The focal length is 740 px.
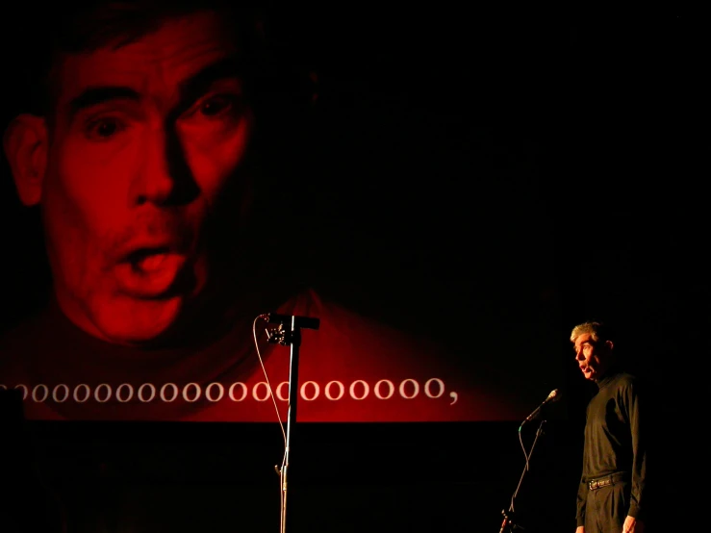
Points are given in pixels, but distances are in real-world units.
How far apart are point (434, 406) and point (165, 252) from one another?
5.17ft

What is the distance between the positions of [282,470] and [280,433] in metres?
0.96

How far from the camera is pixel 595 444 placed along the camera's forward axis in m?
2.75

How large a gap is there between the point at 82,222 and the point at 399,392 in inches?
74.9

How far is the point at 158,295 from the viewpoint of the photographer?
381cm

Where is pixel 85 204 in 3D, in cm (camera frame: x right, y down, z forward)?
(-144, -33, 395)

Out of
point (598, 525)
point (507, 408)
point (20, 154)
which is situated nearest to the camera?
point (598, 525)

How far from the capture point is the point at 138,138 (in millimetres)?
3932

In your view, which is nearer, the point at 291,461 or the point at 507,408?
the point at 291,461

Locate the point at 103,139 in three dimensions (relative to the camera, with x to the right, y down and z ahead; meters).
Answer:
(-1.36, -0.69, 3.98)

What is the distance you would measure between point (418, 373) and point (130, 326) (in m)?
1.50

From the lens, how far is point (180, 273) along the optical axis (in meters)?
3.82

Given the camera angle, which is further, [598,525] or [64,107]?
[64,107]

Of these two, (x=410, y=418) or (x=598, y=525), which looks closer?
(x=598, y=525)

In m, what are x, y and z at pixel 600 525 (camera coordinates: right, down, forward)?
(0.88, 0.93, 2.64)

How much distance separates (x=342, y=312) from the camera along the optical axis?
12.2 feet

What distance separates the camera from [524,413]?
137 inches

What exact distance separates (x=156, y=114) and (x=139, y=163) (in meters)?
0.28

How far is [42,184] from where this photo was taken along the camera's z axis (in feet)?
13.3

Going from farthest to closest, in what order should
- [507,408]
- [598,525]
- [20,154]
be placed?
[20,154]
[507,408]
[598,525]

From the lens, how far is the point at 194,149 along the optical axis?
12.8 ft

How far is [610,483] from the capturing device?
2645 millimetres

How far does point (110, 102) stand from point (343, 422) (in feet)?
6.97
